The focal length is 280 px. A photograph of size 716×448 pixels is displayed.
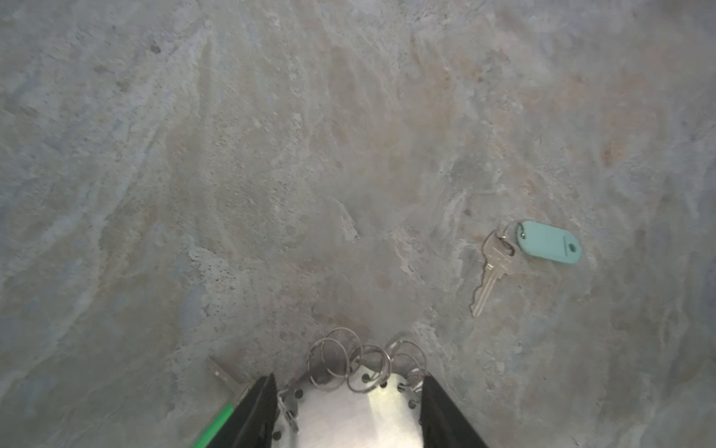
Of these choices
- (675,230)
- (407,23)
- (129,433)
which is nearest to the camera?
(129,433)

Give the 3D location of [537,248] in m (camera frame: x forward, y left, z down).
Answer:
(0.184, -0.116, 0.015)

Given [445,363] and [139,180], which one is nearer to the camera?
[139,180]

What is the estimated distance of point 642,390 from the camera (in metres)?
0.18

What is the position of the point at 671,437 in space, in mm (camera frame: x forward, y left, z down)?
(183, -202, 129)

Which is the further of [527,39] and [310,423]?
[527,39]

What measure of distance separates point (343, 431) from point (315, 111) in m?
0.17

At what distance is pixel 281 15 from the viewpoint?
0.17 meters

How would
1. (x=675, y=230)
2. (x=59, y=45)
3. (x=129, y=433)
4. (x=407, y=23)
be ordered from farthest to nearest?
1. (x=675, y=230)
2. (x=407, y=23)
3. (x=59, y=45)
4. (x=129, y=433)

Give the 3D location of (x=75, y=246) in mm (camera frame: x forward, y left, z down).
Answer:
(124, 133, 10)

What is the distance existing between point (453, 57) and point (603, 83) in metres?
0.13

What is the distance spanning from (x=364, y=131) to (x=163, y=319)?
143 millimetres

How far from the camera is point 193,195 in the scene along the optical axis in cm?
14.1

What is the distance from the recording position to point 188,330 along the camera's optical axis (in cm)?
12.9

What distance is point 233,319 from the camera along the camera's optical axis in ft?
0.44

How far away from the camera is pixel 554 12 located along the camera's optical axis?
233 mm

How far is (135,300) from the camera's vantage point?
0.13m

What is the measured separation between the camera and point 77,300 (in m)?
0.12

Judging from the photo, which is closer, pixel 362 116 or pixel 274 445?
pixel 274 445

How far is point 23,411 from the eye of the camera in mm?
108

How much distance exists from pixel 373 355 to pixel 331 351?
0.02 meters

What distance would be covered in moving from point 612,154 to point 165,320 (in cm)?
31.2

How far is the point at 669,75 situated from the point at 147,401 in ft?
1.42
